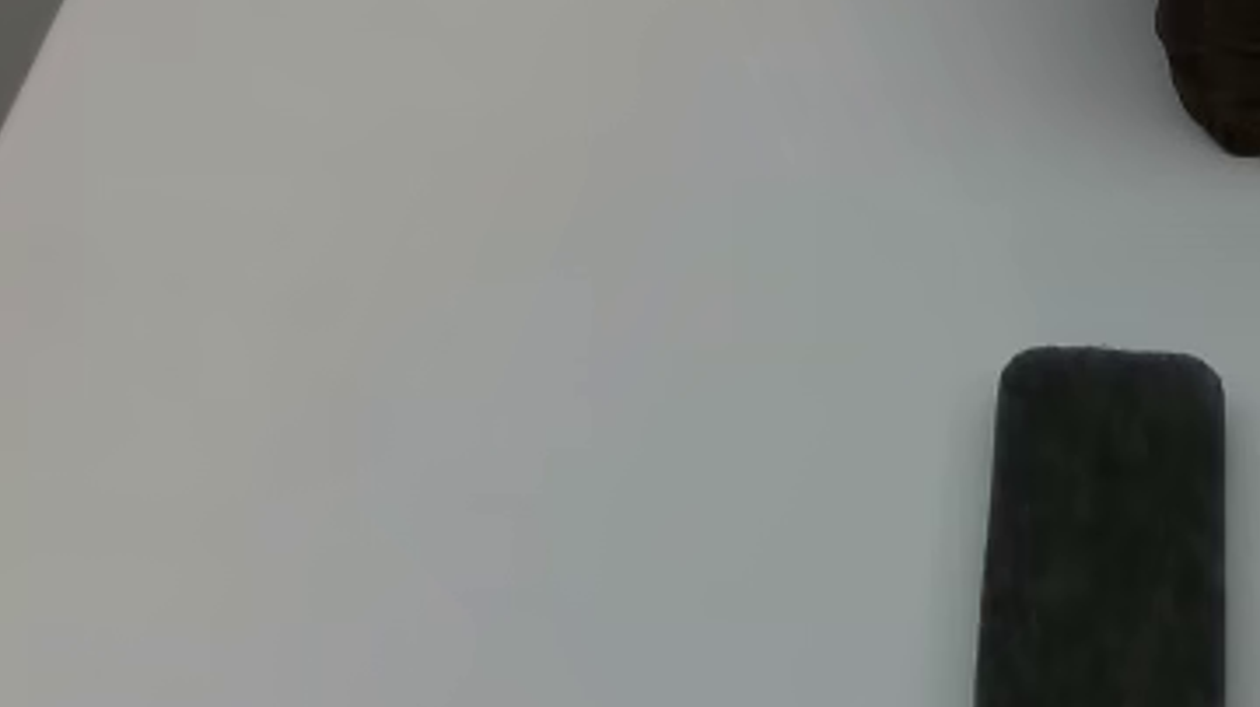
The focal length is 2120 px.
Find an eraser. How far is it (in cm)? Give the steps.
Pixel: (1104, 579)
Endpoints: (983, 576), (1221, 581)
Size in the image = sqrt((1221 - 983)^2 + (581 - 576)^2) = 238 px
True size: about 4.2 cm
Depth = focal length * true size / size in the image = 2120 * 4.2 / 238 = 37.4 cm
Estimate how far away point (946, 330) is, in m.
0.432
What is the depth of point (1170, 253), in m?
0.441
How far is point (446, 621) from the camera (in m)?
0.394
